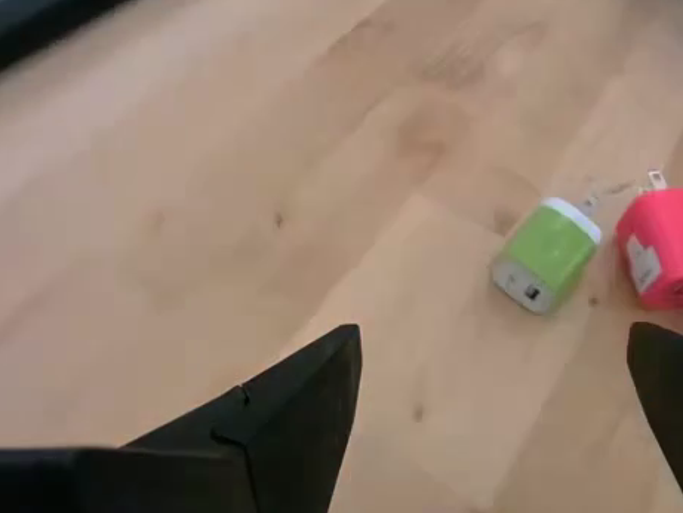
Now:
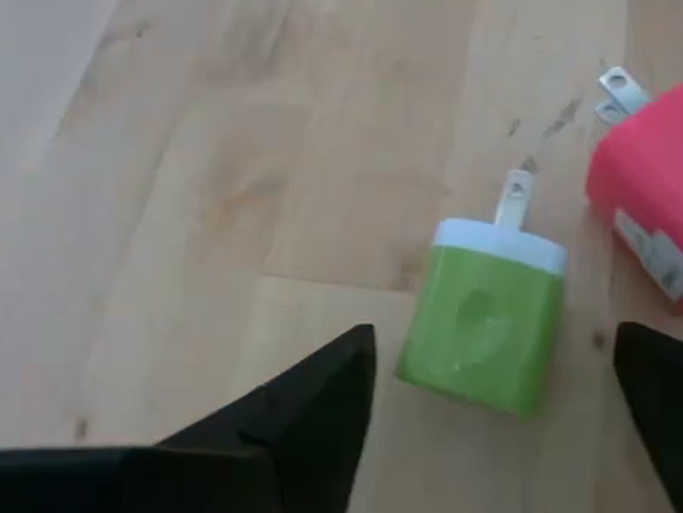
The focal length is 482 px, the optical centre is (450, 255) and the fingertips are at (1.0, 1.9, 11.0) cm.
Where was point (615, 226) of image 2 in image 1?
[626, 248]
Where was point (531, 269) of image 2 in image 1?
[584, 235]
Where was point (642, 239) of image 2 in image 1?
[639, 253]
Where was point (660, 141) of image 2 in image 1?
[665, 207]
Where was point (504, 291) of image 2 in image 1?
[568, 238]
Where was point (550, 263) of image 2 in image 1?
[594, 237]
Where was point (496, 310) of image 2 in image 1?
[562, 244]
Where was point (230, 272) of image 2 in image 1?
[397, 183]
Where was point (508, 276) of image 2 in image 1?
[573, 233]
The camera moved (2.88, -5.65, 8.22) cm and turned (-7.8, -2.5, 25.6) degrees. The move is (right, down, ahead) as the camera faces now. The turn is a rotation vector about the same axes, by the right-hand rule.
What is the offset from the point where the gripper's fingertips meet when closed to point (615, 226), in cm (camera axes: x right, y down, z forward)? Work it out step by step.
Match in image 1: (626, 248)
Lens distortion: small
With the camera's turn undone = (626, 248) rotated by (7.8, 2.5, -25.6) degrees = (618, 100)
Shift in y = 100 - 226 = -126 px
Pixels from centre = 100 - 255 = -155 px
Depth = (focal length · move down - pixels from centre · move ahead) / shift = (482 · (-5.65) - (-155) · 8.22) / (-126) = (-2723.3 - (-1274.1)) / (-126) = -1449.2 / (-126) = 11.5 cm
Right of the camera = (x - centre x) · depth / focal length = (615 - 450) · 11.5 / 482 = 3.9 cm
Down from the camera = (y - centre y) · depth / focal length = (226 - 255) · 11.5 / 482 = -0.7 cm
Offset = (right, down, depth) - fingertips = (3.9, -0.7, 11.5) - (1.0, 1.9, 11.0) = (2.9, -2.6, 0.5) cm
Between the fingers? no
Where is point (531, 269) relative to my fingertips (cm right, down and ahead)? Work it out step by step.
Match in image 1: (584, 235)
Lens distortion: small
With the camera's turn undone = (584, 235) rotated by (7.8, 2.5, -25.6) degrees = (572, 107)
Shift in y = 107 - 269 = -162 px
Pixels from centre = 107 - 255 = -148 px
Depth = (focal length · move down - pixels from centre · move ahead) / shift = (482 · (-5.65) - (-148) · 8.22) / (-162) = (-2723.3 - (-1216.56)) / (-162) = -1506.74 / (-162) = 9.3 cm
Right of the camera = (x - centre x) · depth / focal length = (531 - 450) · 9.3 / 482 = 1.6 cm
Down from the camera = (y - centre y) · depth / focal length = (269 - 255) · 9.3 / 482 = 0.3 cm
Offset = (right, down, depth) - fingertips = (1.6, 0.3, 9.3) - (1.0, 1.9, 11.0) = (0.6, -1.6, -1.7) cm
Between the fingers? no
